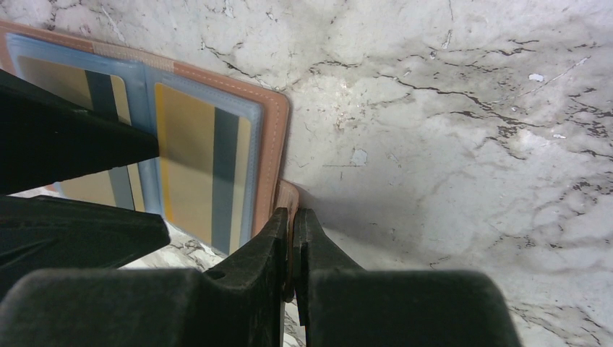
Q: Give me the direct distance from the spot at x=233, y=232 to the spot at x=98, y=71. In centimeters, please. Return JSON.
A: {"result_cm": 10.6}
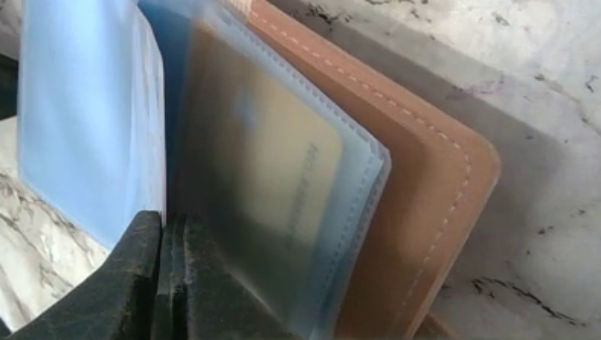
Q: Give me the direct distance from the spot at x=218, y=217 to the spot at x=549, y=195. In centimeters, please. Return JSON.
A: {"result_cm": 7.6}
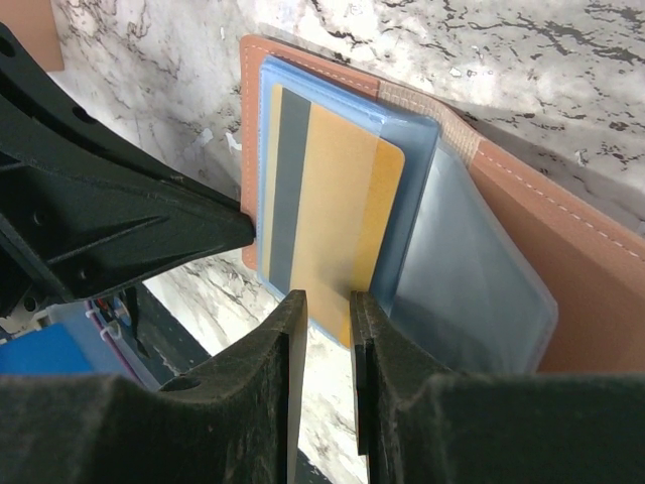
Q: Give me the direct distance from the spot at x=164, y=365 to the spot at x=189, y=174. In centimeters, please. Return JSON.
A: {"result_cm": 23.0}
